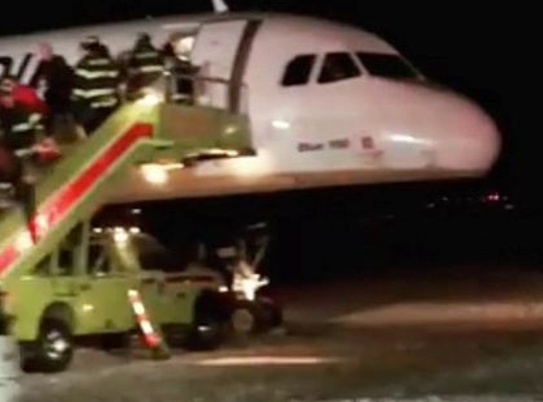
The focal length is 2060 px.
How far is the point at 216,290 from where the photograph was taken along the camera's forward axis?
82.5ft

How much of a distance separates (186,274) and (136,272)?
804 mm

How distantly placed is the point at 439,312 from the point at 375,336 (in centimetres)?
442

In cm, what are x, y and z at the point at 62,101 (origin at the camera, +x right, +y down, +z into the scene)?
(-253, -121, 2495)

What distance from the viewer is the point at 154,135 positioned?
940 inches

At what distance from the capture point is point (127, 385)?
66.9ft

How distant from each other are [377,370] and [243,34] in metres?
7.30

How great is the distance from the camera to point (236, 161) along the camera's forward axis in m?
27.0

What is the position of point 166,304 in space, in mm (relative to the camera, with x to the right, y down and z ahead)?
(-1246, 1231, 24457)

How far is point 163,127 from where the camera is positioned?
78.5 ft

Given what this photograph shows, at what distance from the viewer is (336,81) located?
27.1 m

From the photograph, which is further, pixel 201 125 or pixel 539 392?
pixel 201 125

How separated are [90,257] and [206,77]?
332 cm

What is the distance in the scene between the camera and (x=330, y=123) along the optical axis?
2670 cm

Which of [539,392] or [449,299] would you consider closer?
[539,392]

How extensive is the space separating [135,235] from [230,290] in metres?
1.87

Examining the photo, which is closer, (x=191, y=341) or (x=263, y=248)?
(x=191, y=341)

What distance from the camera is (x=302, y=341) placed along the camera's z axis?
25.7 metres

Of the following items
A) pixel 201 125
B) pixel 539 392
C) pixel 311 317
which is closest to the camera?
pixel 539 392

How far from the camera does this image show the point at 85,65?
80.8ft

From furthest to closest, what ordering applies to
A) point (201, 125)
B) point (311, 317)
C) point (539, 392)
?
point (311, 317) > point (201, 125) > point (539, 392)

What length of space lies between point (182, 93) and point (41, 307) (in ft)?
16.2

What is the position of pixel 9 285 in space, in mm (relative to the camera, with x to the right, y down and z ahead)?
(-2797, 900, 22043)
